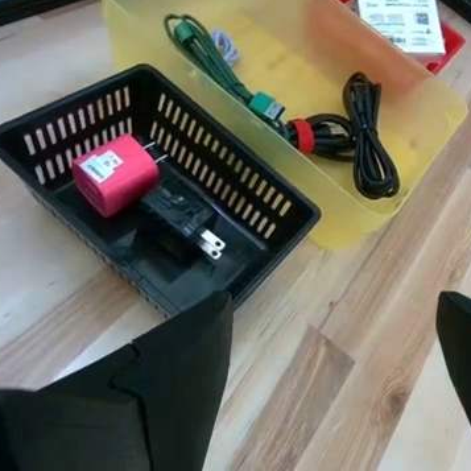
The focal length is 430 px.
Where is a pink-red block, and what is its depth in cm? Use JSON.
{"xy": [112, 180], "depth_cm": 25.2}
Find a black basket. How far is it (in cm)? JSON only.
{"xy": [269, 188], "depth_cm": 27.7}
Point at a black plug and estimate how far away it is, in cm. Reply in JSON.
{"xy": [181, 222], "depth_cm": 25.5}
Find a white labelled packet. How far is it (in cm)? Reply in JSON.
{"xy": [400, 16], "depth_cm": 43.4}
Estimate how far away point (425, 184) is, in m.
0.406
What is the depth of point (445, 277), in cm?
35.5
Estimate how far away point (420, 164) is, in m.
0.370
